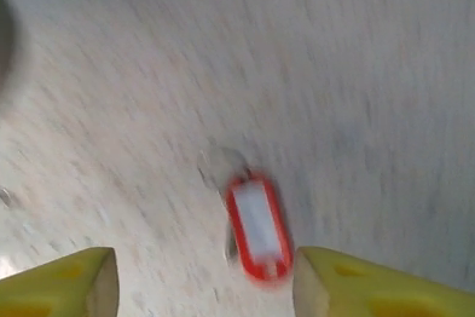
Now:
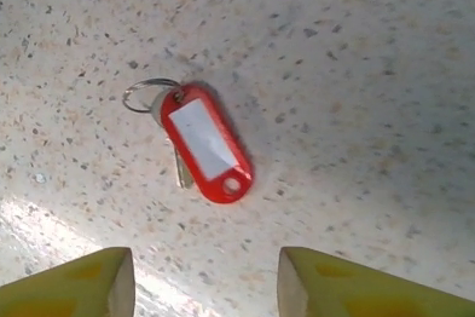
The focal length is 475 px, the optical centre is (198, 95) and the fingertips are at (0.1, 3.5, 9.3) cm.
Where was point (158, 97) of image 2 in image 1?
[227, 173]
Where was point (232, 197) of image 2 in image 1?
[269, 279]
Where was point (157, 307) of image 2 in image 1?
out of view
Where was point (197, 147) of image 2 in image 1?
[249, 225]
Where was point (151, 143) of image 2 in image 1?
[210, 211]
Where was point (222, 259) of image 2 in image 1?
out of view
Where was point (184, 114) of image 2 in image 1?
[245, 193]
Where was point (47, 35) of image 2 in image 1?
[149, 100]
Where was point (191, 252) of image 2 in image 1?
out of view
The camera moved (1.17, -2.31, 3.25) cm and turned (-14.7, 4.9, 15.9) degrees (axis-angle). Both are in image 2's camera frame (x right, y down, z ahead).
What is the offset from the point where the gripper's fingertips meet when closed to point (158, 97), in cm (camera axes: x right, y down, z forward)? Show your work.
Match in image 1: (227, 173)
Lens distortion: small
Corrected for the turn = (227, 173) rotated by (14.7, -4.9, -15.9) degrees = (190, 47)
Shift in y = 47 - 97 = -50 px
Pixels from centre = 47 - 95 = -48 px
Depth = (focal length × move down - pixels from centre × move ahead) / shift = (475 × (-2.31) - (-48) × 3.25) / (-50) = (-1097.25 - (-156)) / (-50) = -941.25 / (-50) = 18.8 cm
Right of the camera = (x - centre x) × depth / focal length = (158 - 198) × 18.8 / 475 = -1.6 cm
Down from the camera = (y - centre y) × depth / focal length = (97 - 95) × 18.8 / 475 = 0.1 cm
From the fingertips = (right, down, depth) - fingertips = (-1.6, 0.1, 18.8) - (0.1, 3.5, 9.3) = (-1.7, -3.4, 9.5) cm
Would the fingertips close on that exact spot? no
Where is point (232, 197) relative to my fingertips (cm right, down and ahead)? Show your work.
Match in image 1: (269, 279)
Lens distortion: small
Corrected for the turn = (269, 279) rotated by (14.7, -4.9, -15.9) degrees = (254, 130)
Shift in y = 130 - 197 = -67 px
Pixels from centre = 130 - 95 = 35 px
Depth = (focal length × move down - pixels from centre × move ahead) / shift = (475 × (-2.31) - 35 × 3.25) / (-67) = (-1097.25 - 113.75) / (-67) = -1211 / (-67) = 18.1 cm
Right of the camera = (x - centre x) × depth / focal length = (232 - 198) × 18.1 / 475 = 1.3 cm
Down from the camera = (y - centre y) × depth / focal length = (197 - 95) × 18.1 / 475 = 3.9 cm
From the fingertips = (right, down, depth) - fingertips = (1.3, 3.9, 18.1) - (0.1, 3.5, 9.3) = (1.2, 0.4, 8.8) cm
Would the fingertips close on that exact spot? no
